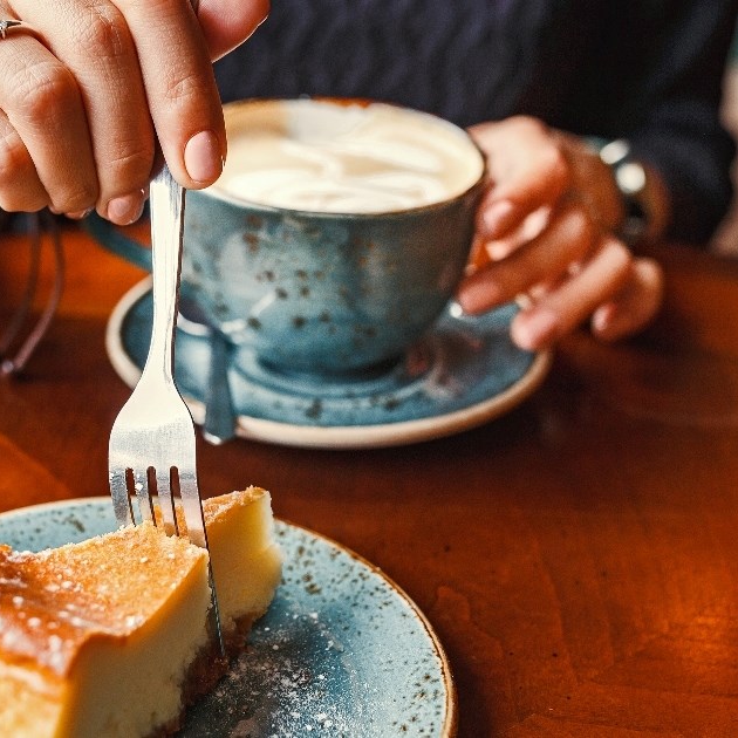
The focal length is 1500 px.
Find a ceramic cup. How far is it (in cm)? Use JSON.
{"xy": [327, 233], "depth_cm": 47.1}
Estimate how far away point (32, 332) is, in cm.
55.1
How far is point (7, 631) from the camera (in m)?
0.352
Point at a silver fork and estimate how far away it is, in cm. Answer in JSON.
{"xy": [159, 407], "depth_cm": 40.9}
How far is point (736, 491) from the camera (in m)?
0.480
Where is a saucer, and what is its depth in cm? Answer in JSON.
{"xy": [350, 408], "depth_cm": 49.8}
